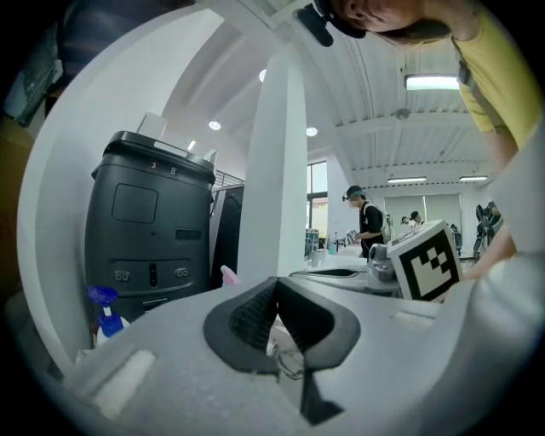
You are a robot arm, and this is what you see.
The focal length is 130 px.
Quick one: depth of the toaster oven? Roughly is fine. I can't see the toaster oven here.
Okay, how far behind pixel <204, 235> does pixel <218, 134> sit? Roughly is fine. 449 cm more distance.
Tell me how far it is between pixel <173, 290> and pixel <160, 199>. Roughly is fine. approx 36 cm
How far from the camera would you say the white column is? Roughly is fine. Maybe 49 cm.
